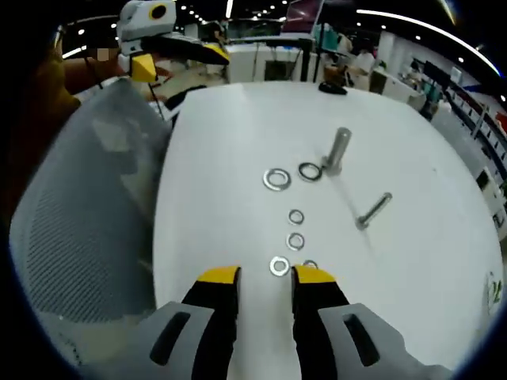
1. How wide does the hand have to open to take the silver washer @ 273,186?
around 3.5 centimetres
2. what is distance of the silver washer @ 273,186 to the camera
around 20.3 centimetres
